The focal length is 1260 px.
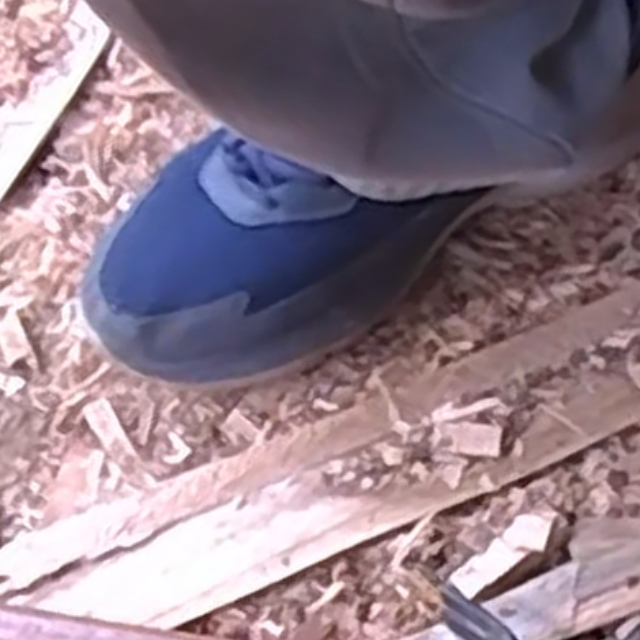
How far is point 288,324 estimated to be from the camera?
20.44 inches

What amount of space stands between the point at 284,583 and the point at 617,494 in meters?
0.14

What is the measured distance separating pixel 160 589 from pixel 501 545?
13.4 cm

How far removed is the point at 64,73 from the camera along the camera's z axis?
629 mm

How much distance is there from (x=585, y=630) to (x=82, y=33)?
0.38 meters

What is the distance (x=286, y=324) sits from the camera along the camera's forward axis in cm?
51.9

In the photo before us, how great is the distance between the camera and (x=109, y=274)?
518 millimetres

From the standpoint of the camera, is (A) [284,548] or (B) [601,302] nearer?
(A) [284,548]

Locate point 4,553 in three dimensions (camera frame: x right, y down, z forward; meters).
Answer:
(-0.124, 0.092, 0.493)

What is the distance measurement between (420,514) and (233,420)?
0.293 ft

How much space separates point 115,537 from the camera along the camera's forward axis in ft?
1.62

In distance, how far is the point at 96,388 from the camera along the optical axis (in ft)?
1.78

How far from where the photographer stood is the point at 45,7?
658 mm

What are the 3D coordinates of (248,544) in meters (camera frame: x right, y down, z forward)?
(-0.028, 0.088, 0.491)

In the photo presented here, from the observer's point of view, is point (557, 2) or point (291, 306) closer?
point (557, 2)

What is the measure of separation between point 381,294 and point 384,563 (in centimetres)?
11.9

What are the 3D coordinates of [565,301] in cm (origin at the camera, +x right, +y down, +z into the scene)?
(10.7, -0.8, 55.1)

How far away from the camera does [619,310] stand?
21.09 inches

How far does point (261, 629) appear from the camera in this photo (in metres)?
0.47

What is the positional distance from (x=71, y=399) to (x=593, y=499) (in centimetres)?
22.2
